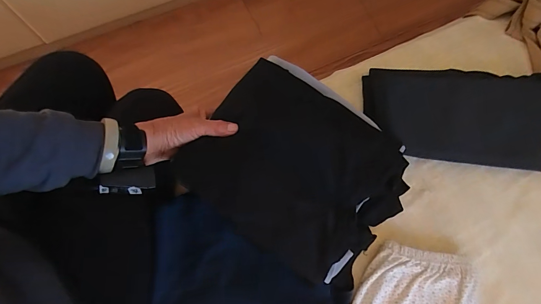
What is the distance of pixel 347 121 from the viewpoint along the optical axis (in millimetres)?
467

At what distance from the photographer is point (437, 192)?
56.3cm

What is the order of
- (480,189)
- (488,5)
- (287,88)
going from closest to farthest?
(287,88)
(480,189)
(488,5)

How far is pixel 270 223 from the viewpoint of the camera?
456 millimetres

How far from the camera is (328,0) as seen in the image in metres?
1.243

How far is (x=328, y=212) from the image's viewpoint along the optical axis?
444 mm

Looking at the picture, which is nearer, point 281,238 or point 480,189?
point 281,238

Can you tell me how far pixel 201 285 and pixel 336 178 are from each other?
260mm

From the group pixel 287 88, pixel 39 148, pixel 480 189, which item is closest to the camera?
pixel 39 148

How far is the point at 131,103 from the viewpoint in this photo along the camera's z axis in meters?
0.612

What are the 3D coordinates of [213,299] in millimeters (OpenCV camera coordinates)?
(-86, 222, 477)

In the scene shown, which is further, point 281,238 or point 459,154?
point 459,154

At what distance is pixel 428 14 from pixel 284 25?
56.0 centimetres

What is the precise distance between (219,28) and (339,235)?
987 millimetres

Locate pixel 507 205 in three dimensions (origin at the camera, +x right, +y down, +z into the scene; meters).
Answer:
(0.418, 0.094, 0.559)

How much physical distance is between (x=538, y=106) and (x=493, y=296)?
31.5 centimetres

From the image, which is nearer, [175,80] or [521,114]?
[521,114]

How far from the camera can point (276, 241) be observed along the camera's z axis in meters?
0.457

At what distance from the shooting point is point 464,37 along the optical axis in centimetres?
63.4

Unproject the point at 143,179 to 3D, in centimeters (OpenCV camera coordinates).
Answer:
(-17.6, 3.8, 43.7)

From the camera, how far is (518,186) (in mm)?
563

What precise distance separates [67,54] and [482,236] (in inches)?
31.75

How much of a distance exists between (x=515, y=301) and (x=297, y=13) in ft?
3.631
